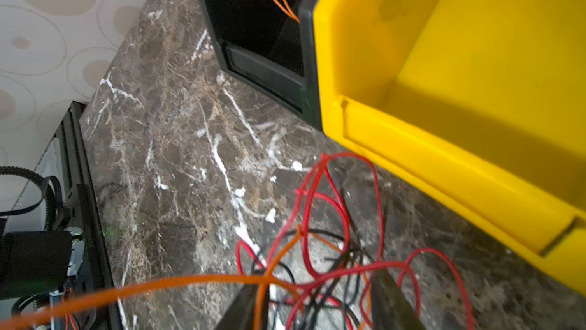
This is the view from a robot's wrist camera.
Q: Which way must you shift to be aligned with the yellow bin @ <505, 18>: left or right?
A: right
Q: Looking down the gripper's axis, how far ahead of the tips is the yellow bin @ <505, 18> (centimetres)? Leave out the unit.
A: 9.1
